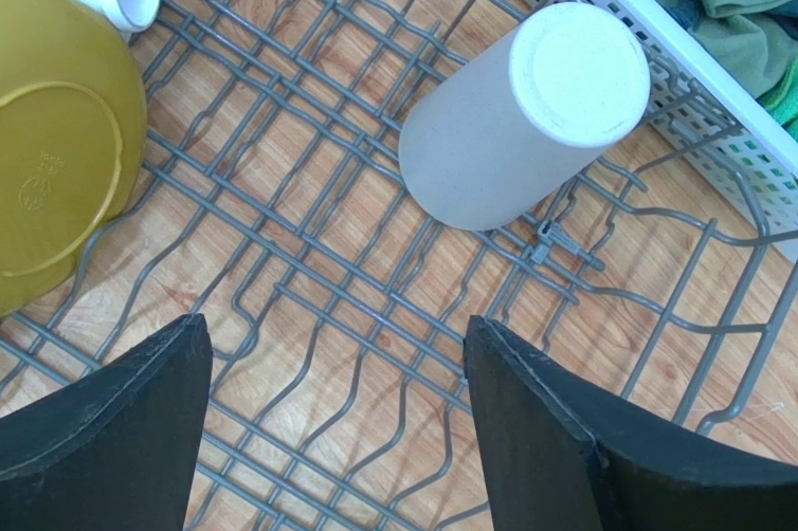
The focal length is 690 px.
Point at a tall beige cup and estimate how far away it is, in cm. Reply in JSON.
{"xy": [525, 115], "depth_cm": 26.4}
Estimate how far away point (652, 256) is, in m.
0.426
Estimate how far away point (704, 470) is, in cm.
6.7
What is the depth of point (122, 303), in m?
0.359
